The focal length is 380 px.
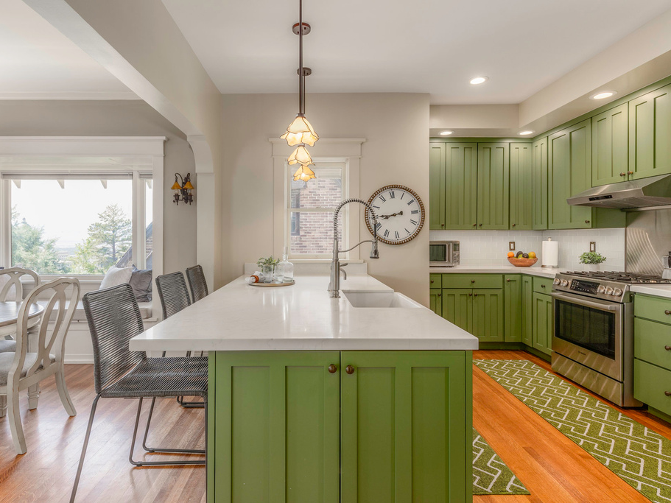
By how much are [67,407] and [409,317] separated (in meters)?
2.46

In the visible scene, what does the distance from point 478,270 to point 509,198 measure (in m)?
0.95

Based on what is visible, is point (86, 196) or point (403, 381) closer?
point (403, 381)

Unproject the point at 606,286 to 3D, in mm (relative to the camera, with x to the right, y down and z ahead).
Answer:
(2034, 260, 2862)

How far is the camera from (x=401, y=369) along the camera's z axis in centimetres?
135

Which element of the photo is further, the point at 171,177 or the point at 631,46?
the point at 171,177

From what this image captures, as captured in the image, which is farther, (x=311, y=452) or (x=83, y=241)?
(x=83, y=241)

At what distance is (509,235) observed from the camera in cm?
463

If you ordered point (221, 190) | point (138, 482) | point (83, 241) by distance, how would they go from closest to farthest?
point (138, 482)
point (221, 190)
point (83, 241)

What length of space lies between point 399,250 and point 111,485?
281 centimetres

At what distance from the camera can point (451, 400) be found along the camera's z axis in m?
1.35

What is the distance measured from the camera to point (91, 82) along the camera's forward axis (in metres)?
3.47

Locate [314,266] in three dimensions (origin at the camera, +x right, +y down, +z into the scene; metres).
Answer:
(-0.21, 0.15, 3.79)

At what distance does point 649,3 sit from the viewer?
231 cm

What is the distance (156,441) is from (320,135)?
2856 millimetres

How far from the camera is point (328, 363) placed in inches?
53.3

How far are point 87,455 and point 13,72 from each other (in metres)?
3.20

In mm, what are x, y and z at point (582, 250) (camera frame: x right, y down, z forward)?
(2606, -8, 4018)

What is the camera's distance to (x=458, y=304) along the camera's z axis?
4161mm

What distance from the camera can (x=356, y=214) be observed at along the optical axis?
12.3 ft

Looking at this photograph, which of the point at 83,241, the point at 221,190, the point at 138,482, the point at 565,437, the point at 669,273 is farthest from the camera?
the point at 83,241

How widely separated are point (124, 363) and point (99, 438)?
88 cm

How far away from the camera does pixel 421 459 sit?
134 centimetres
